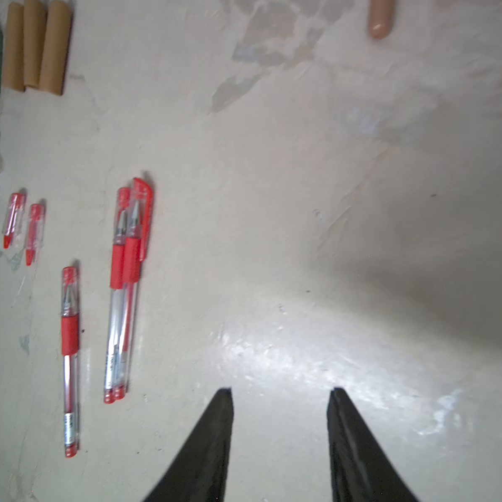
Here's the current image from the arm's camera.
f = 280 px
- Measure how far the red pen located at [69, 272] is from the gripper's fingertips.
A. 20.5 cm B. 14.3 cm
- A
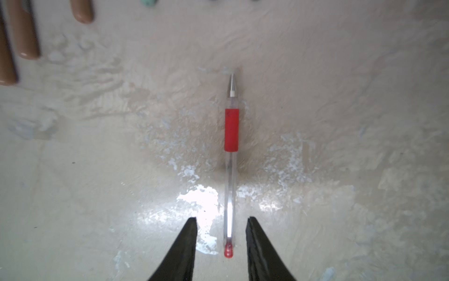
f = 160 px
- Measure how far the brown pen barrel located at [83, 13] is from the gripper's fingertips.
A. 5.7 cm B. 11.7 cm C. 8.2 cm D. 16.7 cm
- D
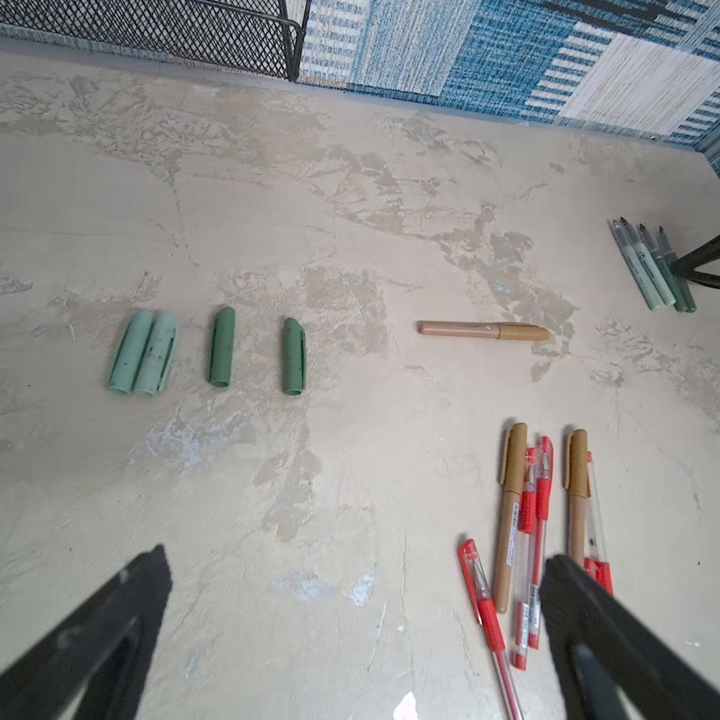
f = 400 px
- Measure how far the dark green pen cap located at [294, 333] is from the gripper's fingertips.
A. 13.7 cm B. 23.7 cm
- B
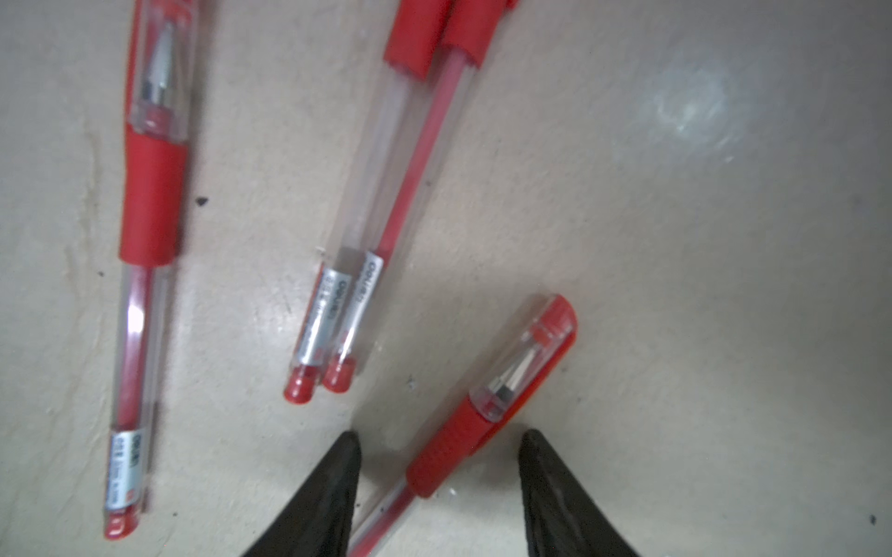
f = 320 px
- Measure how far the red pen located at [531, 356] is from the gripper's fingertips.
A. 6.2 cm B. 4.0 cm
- B
